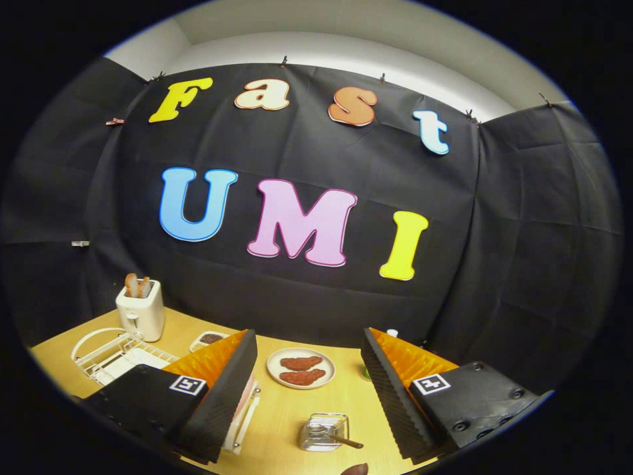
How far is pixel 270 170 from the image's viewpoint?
71.8 cm

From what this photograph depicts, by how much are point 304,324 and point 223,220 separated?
0.535 meters

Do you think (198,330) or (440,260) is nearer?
(198,330)

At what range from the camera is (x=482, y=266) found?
726mm

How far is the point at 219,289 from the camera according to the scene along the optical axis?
729mm

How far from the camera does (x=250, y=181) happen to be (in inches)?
28.10

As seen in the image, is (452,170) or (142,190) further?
(452,170)

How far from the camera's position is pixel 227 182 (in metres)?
0.703

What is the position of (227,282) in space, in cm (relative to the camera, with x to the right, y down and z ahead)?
(-32.5, 18.5, 73.0)

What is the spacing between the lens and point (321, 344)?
0.770 m

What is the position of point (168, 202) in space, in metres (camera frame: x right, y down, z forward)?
(-0.567, -0.160, 0.682)

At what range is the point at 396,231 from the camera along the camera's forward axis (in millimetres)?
782

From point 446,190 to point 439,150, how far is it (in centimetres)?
22.0

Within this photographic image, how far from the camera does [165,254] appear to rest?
0.699m

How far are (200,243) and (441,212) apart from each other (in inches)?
37.92

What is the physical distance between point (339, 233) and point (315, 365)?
0.509 m

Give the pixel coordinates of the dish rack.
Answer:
(107, 352)

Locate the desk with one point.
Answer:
[283,423]
